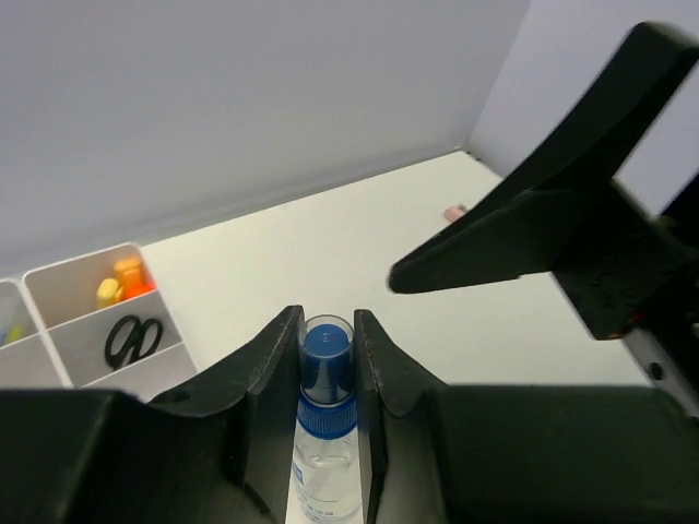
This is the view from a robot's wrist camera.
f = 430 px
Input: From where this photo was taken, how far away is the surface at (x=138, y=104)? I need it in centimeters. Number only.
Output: 47.6
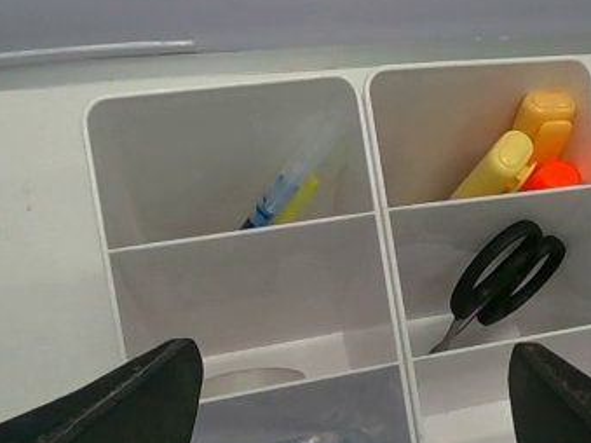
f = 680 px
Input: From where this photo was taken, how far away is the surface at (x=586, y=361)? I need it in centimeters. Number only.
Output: 26.7
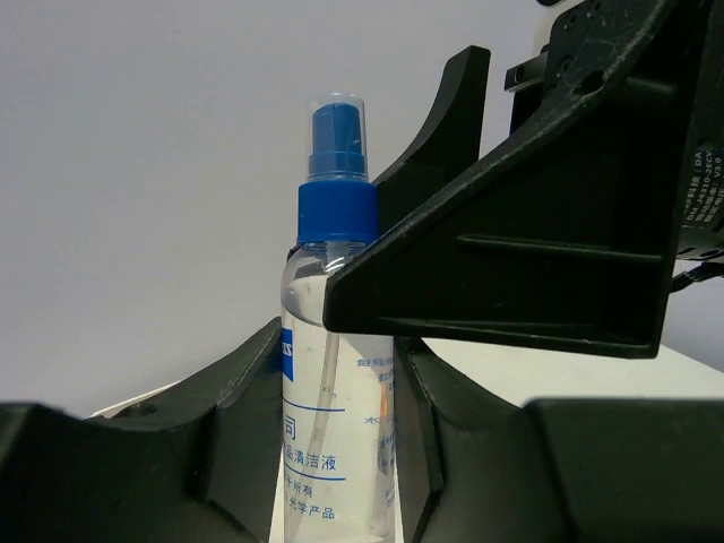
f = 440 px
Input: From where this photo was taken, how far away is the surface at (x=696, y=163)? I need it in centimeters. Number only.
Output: 13.2
